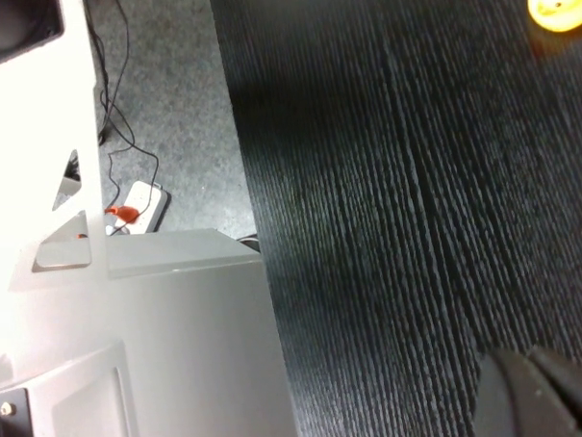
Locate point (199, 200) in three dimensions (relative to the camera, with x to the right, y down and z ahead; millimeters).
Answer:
(-198, -39, 1256)

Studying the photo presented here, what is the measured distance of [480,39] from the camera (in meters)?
0.424

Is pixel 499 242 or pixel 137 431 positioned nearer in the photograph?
pixel 499 242

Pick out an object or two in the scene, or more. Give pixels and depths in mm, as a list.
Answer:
- grey floor [167,108]: 1315 mm

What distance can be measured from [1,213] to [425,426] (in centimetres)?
50.6

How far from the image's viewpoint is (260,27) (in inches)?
19.19

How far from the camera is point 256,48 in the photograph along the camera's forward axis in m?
0.485

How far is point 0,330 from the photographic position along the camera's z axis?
1.697 ft

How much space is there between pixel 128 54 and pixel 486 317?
119.3cm

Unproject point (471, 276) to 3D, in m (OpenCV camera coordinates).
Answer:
(0.124, 0.040, 0.400)

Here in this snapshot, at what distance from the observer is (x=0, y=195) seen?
19.95 inches

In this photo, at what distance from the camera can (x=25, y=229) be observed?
50.3cm

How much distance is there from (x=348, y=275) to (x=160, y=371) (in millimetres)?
345

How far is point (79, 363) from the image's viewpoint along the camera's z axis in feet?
1.695

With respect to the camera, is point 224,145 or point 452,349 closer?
point 452,349

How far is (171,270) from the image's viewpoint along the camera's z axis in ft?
2.547

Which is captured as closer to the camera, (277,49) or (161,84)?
(277,49)

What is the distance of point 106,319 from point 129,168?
753mm
